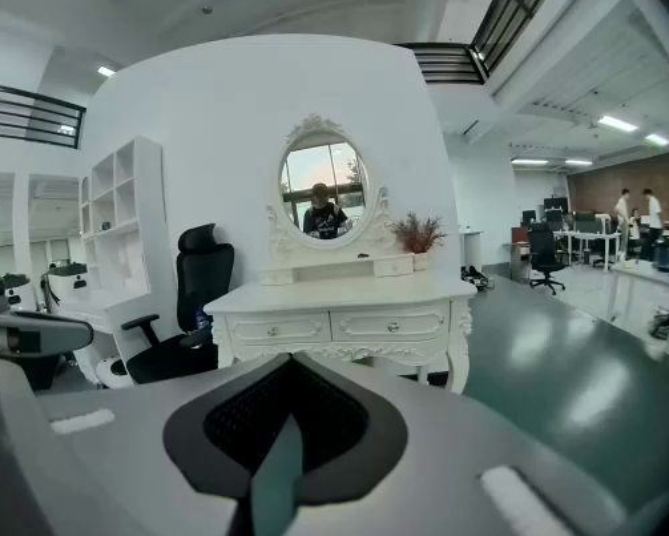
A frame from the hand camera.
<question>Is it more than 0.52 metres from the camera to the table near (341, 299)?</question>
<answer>Yes</answer>
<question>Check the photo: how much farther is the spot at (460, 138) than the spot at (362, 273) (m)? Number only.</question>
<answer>2.208</answer>
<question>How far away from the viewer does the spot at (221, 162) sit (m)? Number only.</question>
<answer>1.020</answer>
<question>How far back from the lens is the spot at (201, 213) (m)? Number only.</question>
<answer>1.104</answer>
